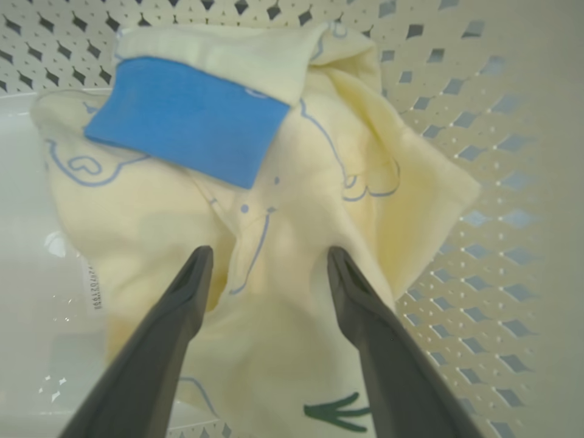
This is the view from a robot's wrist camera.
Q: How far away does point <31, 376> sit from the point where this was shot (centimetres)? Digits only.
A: 14.7
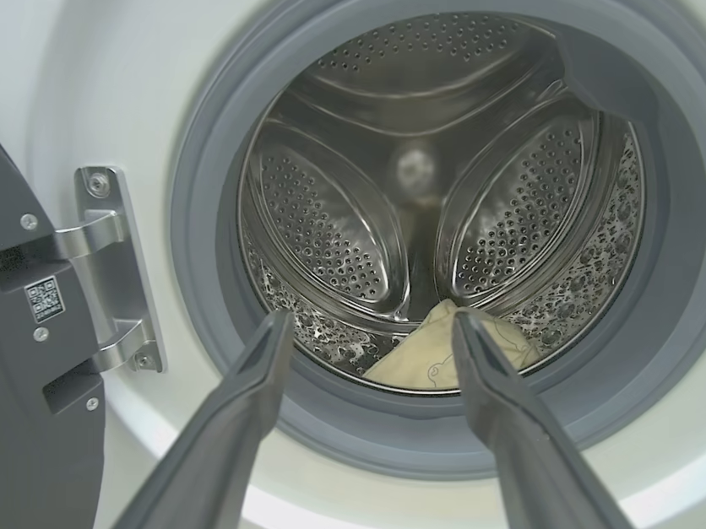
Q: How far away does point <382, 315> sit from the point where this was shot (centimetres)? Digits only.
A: 63.8
